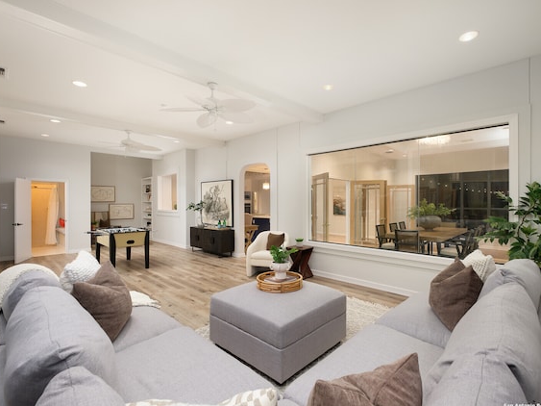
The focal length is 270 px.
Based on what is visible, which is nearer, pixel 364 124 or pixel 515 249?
pixel 515 249

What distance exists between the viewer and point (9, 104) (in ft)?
14.0

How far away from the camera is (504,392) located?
0.65 metres

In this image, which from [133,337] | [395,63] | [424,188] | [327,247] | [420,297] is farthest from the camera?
[327,247]

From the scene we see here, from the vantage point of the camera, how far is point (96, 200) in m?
9.26

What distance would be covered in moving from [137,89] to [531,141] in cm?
495

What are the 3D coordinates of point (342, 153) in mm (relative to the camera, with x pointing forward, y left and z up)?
(4840, -1288, 882)

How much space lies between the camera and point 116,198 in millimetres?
9722

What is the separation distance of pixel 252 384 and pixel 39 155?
8.16 metres

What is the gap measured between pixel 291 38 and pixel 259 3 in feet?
1.74

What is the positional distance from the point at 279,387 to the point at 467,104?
12.5ft

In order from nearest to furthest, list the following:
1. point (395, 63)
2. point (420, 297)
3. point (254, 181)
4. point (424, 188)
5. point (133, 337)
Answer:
point (133, 337) < point (420, 297) < point (395, 63) < point (424, 188) < point (254, 181)

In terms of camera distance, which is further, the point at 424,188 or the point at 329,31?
the point at 424,188

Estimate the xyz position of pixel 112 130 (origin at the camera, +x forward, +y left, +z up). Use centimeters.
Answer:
(593, 333, 154)

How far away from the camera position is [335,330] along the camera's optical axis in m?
2.42

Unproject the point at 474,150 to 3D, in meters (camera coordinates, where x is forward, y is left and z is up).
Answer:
(3.45, -2.63, 0.68)

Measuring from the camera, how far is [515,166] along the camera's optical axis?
9.98ft

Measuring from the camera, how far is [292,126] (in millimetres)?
5422

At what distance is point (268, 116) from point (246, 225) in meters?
3.90

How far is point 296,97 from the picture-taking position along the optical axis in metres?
4.16

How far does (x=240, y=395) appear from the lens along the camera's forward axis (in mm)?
853

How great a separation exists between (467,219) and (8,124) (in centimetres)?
825

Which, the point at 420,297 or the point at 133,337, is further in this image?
the point at 420,297
